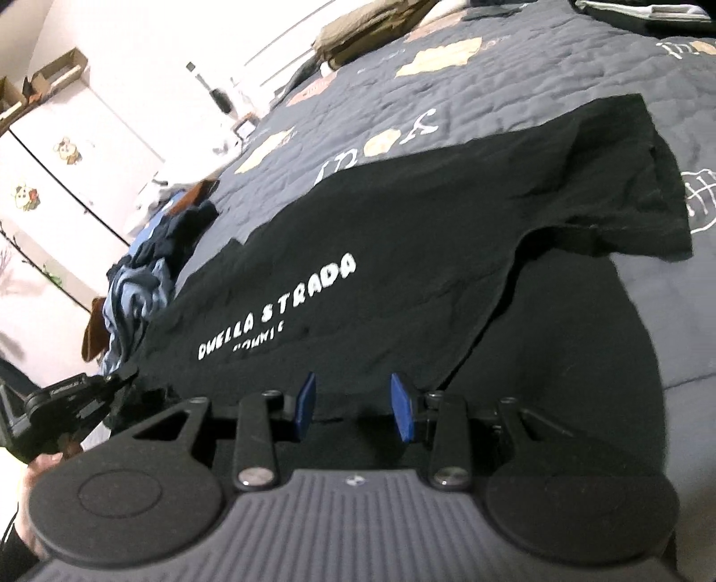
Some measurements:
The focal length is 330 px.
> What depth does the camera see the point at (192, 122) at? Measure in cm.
The point at (192, 122) sits 188.5 centimetres from the camera.
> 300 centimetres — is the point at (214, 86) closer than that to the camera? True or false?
true
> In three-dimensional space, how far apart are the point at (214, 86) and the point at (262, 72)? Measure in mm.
Between the point at (214, 86) and the point at (262, 72), the distance is 401 millimetres.
